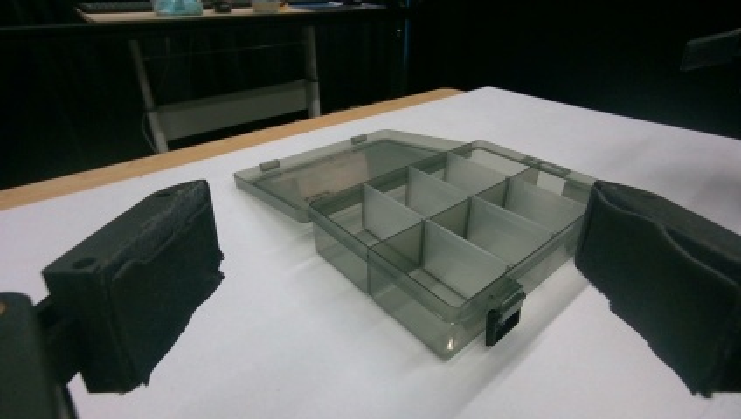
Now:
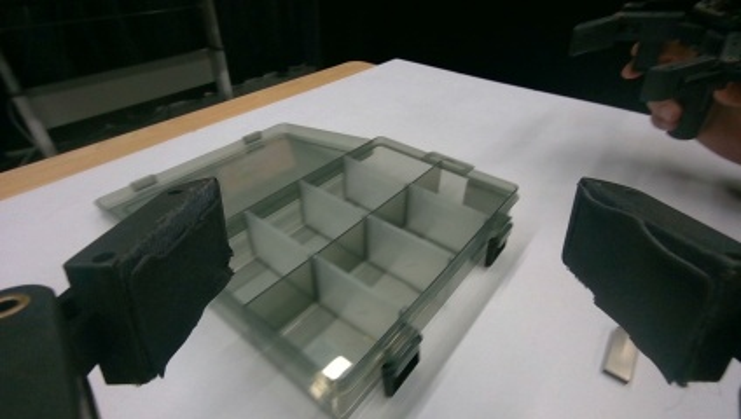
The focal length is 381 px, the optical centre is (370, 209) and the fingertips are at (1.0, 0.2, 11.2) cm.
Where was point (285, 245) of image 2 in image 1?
[399, 212]
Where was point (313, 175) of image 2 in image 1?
[419, 164]
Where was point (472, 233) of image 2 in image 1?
[573, 218]
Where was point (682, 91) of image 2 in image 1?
out of view
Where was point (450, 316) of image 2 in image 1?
[547, 295]
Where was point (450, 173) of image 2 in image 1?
[548, 174]
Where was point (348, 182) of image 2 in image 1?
[449, 174]
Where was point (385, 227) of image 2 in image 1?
[489, 206]
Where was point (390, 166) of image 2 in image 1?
[490, 164]
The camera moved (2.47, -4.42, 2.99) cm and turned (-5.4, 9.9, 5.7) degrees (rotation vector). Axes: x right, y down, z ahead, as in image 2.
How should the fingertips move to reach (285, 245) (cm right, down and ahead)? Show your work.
Match in image 1: (399, 212)
Lens distortion: small
Corrected for the turn = (399, 212) rotated by (5.4, -9.9, -5.7) degrees = (331, 176)
Disparity in y = 176 - 245 = -69 px
Pixels from centre = 176 - 209 = -33 px
Depth = (focal length * move down - pixels from centre * move ahead) / disparity = (381 * (-4.42) - (-33) * 2.99) / (-69) = (-1684.02 - (-98.67)) / (-69) = -1585.35 / (-69) = 23.0 cm
Right of the camera = (x - centre x) * depth / focal length = (285 - 370) * 23.0 / 381 = -5.1 cm
Down from the camera = (y - centre y) * depth / focal length = (245 - 209) * 23.0 / 381 = 2.2 cm
Offset = (right, down, depth) - fingertips = (-5.1, 2.2, 23.0) - (1.0, 0.2, 11.2) = (-6.1, 2.0, 11.8) cm
Between the fingers? no
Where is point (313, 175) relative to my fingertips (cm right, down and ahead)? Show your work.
Match in image 1: (419, 164)
Lens distortion: small
Corrected for the turn = (419, 164) rotated by (5.4, -9.9, -5.7) degrees = (347, 126)
Disparity in y = 126 - 175 = -49 px
Pixels from centre = 126 - 209 = -83 px
Depth = (focal length * move down - pixels from centre * move ahead) / disparity = (381 * (-4.42) - (-83) * 2.99) / (-49) = (-1684.02 - (-248.17)) / (-49) = -1435.85 / (-49) = 29.3 cm
Right of the camera = (x - centre x) * depth / focal length = (313 - 370) * 29.3 / 381 = -4.4 cm
Down from the camera = (y - centre y) * depth / focal length = (175 - 209) * 29.3 / 381 = -2.6 cm
Offset = (right, down, depth) - fingertips = (-4.4, -2.6, 29.3) - (1.0, 0.2, 11.2) = (-5.4, -2.8, 18.1) cm
Between the fingers? no
